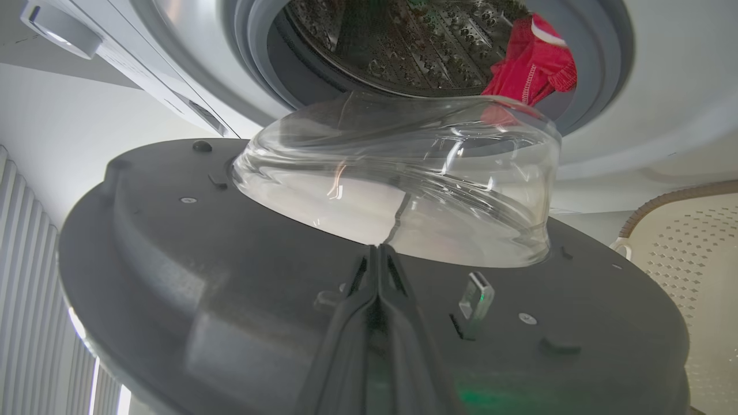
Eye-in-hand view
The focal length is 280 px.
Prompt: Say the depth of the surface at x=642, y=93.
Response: 6.4 in.

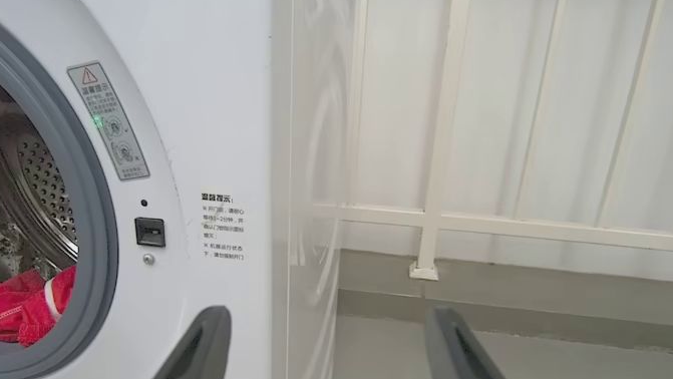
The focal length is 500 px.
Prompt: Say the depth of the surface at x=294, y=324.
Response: 16.1 in.

